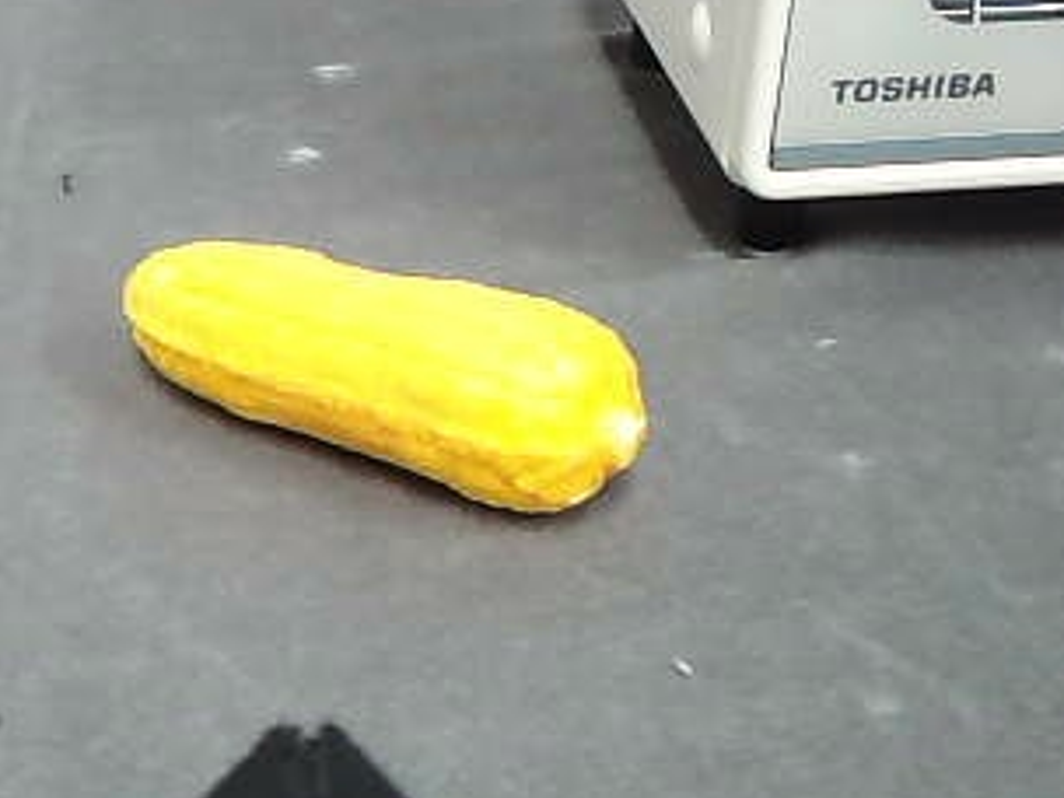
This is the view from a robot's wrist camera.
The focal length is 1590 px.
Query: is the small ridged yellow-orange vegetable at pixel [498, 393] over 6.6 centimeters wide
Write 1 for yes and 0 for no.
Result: 0
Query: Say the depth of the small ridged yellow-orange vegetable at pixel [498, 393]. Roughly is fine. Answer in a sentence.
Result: The small ridged yellow-orange vegetable at pixel [498, 393] appears at a camera distance of 33 centimeters.
